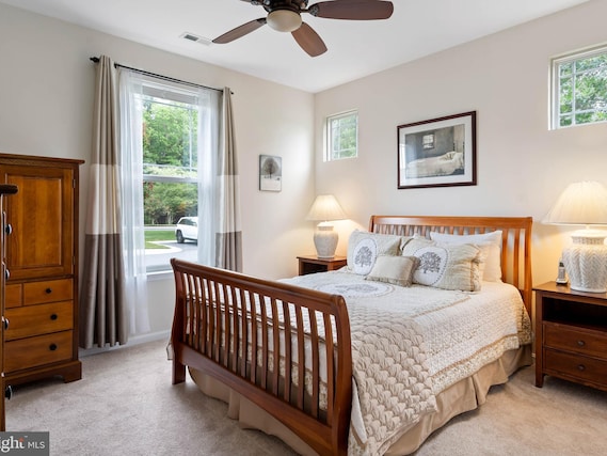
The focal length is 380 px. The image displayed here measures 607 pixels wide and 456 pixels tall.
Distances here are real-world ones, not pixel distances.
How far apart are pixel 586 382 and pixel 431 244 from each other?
1.40 m

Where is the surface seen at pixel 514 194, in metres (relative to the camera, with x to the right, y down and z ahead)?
(1.83, -0.29, 3.21)

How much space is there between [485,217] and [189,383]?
2.83m

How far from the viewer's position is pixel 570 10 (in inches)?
113

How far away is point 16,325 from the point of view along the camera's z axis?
8.79 ft

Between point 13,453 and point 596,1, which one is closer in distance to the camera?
point 13,453

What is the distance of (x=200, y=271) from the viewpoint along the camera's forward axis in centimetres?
249

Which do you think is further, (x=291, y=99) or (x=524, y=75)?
(x=291, y=99)

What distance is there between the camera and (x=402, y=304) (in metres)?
2.37

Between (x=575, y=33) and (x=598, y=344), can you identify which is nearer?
(x=598, y=344)

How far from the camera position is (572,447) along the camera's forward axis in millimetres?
1954

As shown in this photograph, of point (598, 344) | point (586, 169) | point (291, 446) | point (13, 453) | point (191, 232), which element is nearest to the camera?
point (13, 453)

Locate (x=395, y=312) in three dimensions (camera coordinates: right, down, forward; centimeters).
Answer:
(53, 49, 217)

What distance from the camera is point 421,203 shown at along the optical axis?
3.89 m

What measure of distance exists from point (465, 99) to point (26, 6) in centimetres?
378

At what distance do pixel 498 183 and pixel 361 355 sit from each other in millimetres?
2395

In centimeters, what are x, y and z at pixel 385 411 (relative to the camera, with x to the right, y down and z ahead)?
(37, 82, 168)

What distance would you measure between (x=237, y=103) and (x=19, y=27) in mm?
1966

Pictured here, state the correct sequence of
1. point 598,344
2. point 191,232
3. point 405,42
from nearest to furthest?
1. point 598,344
2. point 405,42
3. point 191,232

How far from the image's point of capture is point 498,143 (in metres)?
3.31

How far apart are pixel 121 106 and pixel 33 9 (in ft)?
2.96

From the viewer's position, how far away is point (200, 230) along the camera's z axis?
410 cm

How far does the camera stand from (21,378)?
269cm
